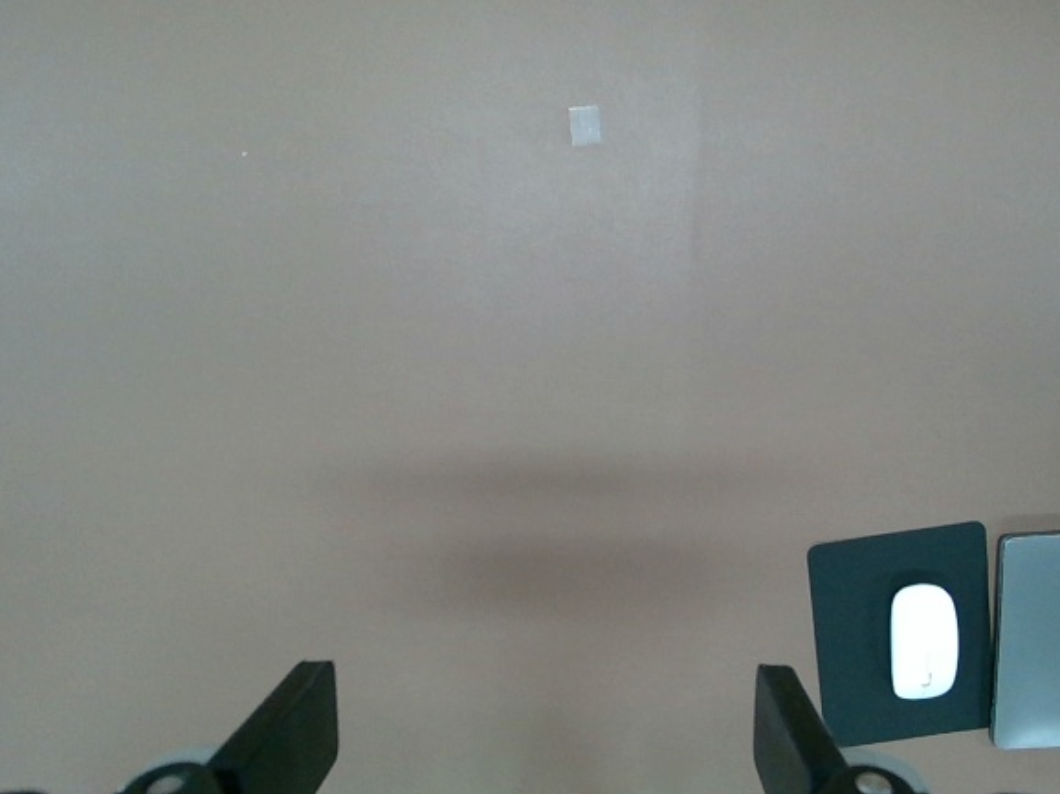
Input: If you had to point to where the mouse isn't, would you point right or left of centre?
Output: left
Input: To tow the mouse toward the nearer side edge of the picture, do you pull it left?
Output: no
